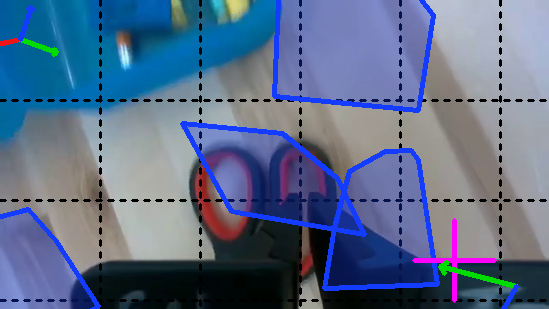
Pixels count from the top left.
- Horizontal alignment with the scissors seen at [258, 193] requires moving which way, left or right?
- The side of the gripper that the scissors seen at [258, 193] is on is the left.
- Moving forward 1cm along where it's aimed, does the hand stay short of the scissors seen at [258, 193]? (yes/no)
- yes
